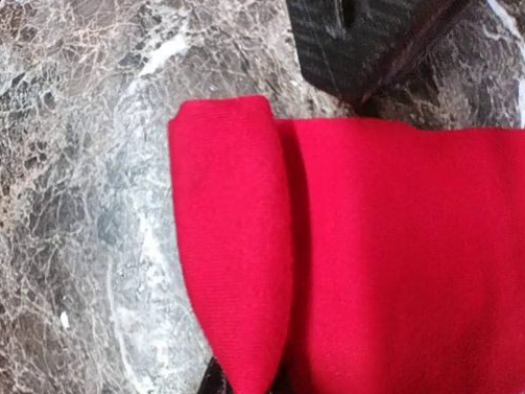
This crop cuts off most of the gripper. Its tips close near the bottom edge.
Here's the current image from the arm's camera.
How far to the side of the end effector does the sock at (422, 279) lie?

4.6 cm right

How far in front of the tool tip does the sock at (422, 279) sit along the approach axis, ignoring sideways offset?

about 1.7 cm

